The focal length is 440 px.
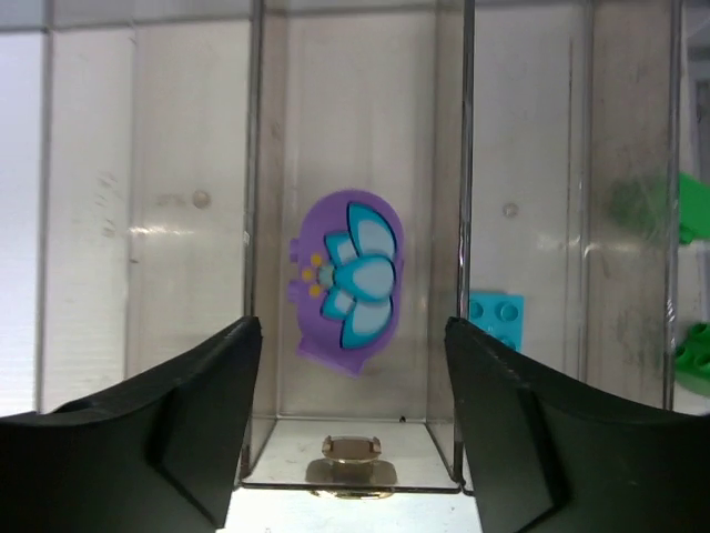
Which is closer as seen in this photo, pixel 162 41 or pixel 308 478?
pixel 308 478

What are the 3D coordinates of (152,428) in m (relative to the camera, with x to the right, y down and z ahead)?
(-0.034, 0.028, 0.074)

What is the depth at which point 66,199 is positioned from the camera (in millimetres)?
221

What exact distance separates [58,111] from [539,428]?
0.844 ft

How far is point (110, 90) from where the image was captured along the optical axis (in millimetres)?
221

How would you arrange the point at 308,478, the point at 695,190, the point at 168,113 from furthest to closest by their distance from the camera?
the point at 168,113 > the point at 695,190 > the point at 308,478

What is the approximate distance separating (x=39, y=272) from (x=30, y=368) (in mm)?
49

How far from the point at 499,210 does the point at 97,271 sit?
0.680 ft

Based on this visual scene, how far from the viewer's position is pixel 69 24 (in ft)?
0.727

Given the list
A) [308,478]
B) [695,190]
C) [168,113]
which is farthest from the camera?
[168,113]

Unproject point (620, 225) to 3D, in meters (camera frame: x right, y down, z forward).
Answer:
(0.122, -0.018, 0.196)

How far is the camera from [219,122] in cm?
22.1

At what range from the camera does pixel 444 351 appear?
8.26 inches

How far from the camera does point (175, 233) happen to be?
0.724 ft

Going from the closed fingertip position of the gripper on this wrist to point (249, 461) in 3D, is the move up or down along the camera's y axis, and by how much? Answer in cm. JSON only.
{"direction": "down", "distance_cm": 5.4}

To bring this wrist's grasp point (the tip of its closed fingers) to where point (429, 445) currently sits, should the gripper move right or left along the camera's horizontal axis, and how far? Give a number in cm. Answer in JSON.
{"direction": "right", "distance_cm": 3.5}

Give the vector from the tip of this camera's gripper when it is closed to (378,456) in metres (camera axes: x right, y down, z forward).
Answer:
(0.012, 0.060, 0.033)

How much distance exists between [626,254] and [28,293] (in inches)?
11.37

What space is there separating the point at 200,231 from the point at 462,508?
194mm

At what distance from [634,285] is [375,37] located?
0.556 feet

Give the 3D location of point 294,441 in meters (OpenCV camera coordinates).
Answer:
(-0.025, 0.079, 0.195)

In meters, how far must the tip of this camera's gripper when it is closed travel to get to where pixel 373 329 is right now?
0.031

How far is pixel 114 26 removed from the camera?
22.1 centimetres

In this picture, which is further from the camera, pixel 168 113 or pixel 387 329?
pixel 168 113

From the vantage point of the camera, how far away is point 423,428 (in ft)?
0.700

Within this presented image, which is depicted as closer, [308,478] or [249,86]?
[308,478]

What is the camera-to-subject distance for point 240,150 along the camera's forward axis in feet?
0.726
